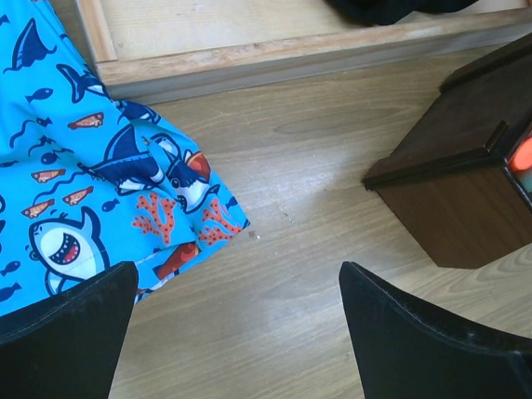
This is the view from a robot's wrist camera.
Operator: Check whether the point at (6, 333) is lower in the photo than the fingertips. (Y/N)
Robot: Y.
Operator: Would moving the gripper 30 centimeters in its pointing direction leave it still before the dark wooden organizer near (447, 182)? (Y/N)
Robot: N
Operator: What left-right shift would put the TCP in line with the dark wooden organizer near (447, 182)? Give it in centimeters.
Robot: Roughly 16.7 centimeters to the right for the dark wooden organizer near (447, 182).
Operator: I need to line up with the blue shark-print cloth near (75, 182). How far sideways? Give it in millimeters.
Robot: Close to 133 millimeters to the left.
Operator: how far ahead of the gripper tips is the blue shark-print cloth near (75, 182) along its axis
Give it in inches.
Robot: 5.0 inches from the fingertips.
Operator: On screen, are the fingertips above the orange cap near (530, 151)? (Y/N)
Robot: N.
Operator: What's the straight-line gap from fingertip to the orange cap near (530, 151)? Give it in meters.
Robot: 0.235 meters in a straight line.
